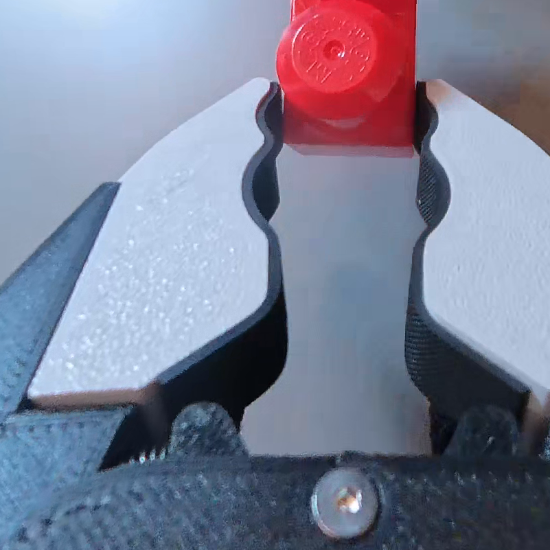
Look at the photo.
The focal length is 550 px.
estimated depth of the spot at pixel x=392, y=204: 169 millimetres
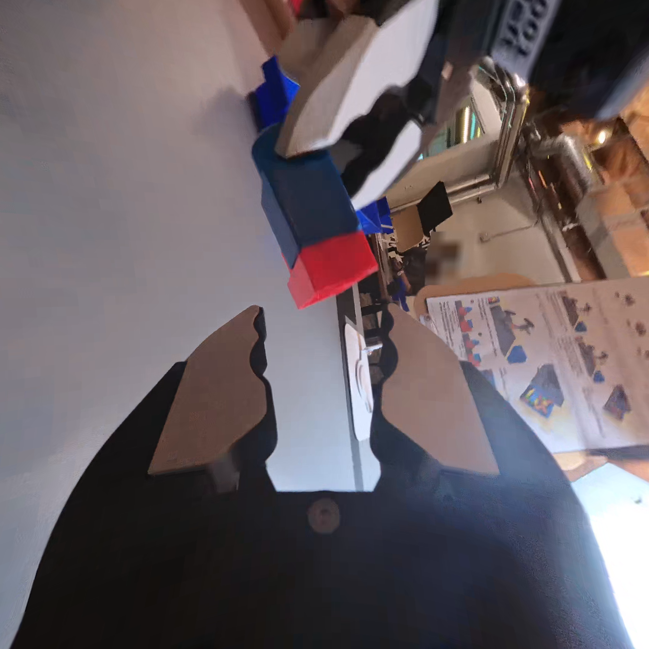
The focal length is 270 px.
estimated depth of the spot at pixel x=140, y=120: 193 millimetres
